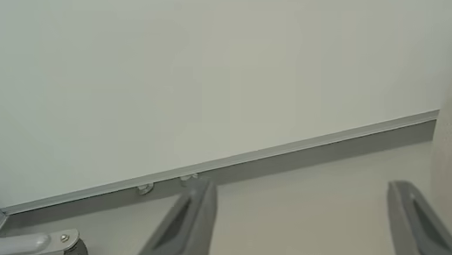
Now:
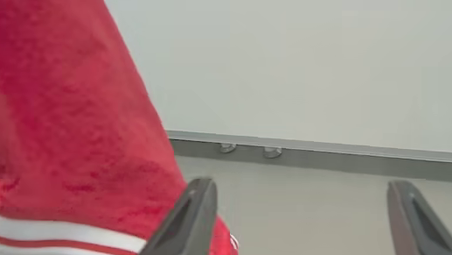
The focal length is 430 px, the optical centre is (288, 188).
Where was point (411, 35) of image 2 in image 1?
[268, 37]
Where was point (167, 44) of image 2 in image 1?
[47, 108]
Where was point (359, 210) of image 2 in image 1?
[281, 208]
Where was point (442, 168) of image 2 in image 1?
[346, 146]
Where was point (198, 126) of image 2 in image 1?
[106, 176]
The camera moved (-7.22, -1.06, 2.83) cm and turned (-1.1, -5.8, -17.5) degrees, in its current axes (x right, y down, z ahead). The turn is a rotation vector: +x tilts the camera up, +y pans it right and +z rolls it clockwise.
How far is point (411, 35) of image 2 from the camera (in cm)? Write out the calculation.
Same point in image 1: (268, 37)
Lens distortion: small
Corrected for the turn = (268, 37) rotated by (1.1, 5.8, 17.5) degrees = (359, 35)
Disparity in x = 359 - 411 = -52 px
Pixels from centre = 359 - 288 = 71 px
Depth = (focal length × move right - pixels from centre × move ahead) / disparity = (430 × (-7.22) - 71 × 2.83) / (-52) = (-3104.6 - 200.93) / (-52) = -3305.53 / (-52) = 63.6 cm
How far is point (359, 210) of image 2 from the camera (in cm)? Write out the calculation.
Same point in image 1: (281, 208)
Lens distortion: small
Corrected for the turn = (281, 208) rotated by (1.1, 5.8, 17.5) degrees = (319, 203)
Disparity in x = 319 - 359 = -40 px
Pixels from centre = 319 - 288 = 31 px
Depth = (focal length × move right - pixels from centre × move ahead) / disparity = (430 × (-7.22) - 31 × 2.83) / (-40) = (-3104.6 - 87.73) / (-40) = -3192.33 / (-40) = 79.8 cm
